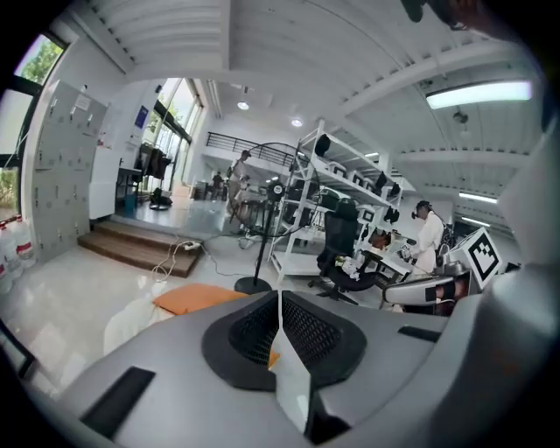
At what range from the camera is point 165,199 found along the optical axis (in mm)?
2807

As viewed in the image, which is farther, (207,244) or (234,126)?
(234,126)

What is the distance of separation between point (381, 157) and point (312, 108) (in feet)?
6.136

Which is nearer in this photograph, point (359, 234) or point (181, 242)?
point (181, 242)

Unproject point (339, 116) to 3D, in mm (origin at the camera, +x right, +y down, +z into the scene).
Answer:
(1045, -1879, 1782)

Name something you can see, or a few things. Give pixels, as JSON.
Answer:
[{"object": "white seat", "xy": [131, 322]}]

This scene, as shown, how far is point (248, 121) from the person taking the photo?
6.334m

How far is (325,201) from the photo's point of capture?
157.1cm

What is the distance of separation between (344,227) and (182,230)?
221.1 centimetres

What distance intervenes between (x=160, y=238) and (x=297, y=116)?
741.4cm

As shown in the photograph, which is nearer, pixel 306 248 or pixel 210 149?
pixel 306 248

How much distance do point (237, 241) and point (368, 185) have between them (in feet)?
7.258

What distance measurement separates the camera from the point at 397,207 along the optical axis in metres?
1.922

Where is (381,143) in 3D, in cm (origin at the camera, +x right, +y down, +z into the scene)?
(213.2, -169.8, 207.8)

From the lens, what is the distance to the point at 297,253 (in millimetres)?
2272

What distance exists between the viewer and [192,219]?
2.313 metres

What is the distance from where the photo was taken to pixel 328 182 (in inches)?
70.62

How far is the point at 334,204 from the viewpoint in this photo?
1577 mm
